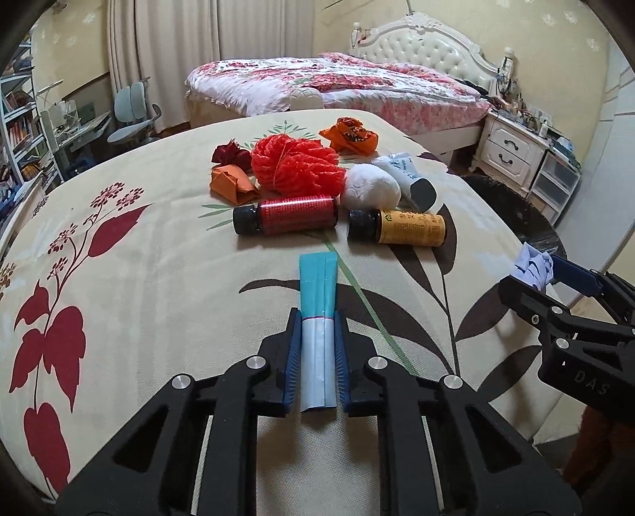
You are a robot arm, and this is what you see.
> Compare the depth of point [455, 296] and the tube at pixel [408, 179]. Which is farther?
tube at pixel [408, 179]
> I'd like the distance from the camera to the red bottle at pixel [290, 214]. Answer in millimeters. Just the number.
157
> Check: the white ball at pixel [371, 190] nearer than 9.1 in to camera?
yep
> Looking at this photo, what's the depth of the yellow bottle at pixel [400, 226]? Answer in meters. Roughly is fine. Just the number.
0.15
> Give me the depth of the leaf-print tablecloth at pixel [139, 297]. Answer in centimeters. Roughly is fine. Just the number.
13
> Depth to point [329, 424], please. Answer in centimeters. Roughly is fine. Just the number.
9
